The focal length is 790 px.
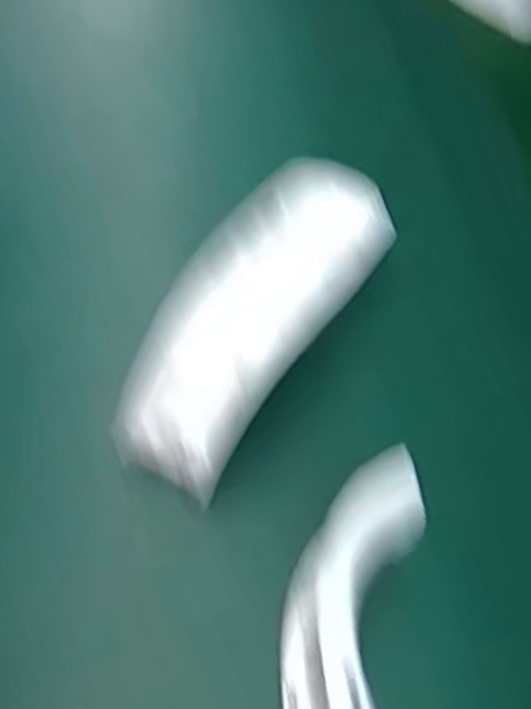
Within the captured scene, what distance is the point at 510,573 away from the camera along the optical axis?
775mm

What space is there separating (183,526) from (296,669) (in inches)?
20.43

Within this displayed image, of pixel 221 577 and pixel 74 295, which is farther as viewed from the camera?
pixel 74 295

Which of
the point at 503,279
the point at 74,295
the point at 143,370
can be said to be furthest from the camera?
the point at 74,295

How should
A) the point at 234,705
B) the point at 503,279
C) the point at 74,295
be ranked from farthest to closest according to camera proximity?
the point at 74,295, the point at 503,279, the point at 234,705

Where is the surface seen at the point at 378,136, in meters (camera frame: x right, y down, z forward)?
(0.105, -0.204, 0.749)

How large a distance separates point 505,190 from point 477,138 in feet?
0.198

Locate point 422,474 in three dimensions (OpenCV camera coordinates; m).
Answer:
(0.159, 0.122, 0.818)

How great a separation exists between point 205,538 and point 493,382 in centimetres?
33.2

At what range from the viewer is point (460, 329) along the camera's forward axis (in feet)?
2.694

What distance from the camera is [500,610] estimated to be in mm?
761

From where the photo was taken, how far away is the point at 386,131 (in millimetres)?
747

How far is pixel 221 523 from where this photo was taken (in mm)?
801

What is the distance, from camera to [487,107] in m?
0.740

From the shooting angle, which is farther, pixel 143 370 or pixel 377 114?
pixel 377 114

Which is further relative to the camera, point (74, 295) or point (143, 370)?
point (74, 295)

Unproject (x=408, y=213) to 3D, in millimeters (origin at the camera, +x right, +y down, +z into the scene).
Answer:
(140, -138, 788)

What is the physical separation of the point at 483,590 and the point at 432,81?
47.9 cm

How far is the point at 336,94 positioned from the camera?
0.731m

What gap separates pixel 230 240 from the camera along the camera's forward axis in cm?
35.3

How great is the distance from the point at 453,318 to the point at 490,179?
0.463ft

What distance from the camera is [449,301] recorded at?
817mm

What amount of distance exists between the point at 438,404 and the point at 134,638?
383 mm
